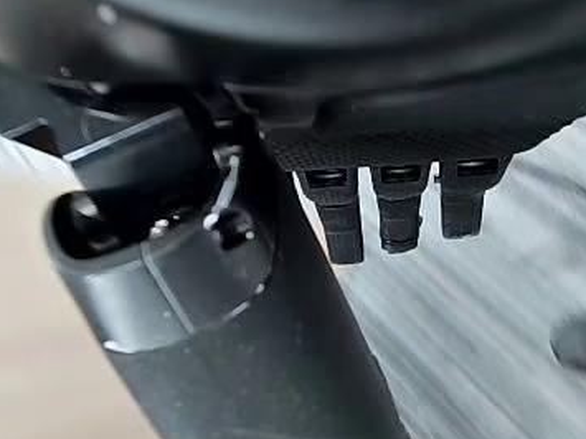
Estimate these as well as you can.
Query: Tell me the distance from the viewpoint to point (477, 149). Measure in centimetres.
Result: Approximately 7.2cm.
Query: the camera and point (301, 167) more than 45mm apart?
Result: Yes
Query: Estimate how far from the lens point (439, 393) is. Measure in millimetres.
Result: That's 618mm.
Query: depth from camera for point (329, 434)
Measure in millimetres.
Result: Roughly 68mm.
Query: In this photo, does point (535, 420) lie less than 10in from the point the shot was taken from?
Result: No
